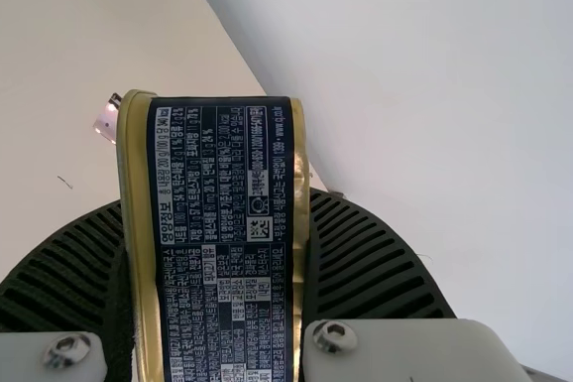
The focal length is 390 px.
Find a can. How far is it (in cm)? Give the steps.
Location: (226, 243)
Endpoints: (127, 247), (307, 231)
Span in the image = √((307 - 127)² + (247 - 231)²) = 181 px
Real span ≈ 4.7 cm
Distance from the camera = focal length · real span / span in the image = 390 · 4.7 / 181 = 10.1 cm
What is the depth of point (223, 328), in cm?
10.5
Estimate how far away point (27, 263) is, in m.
0.090
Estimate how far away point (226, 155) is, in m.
0.097
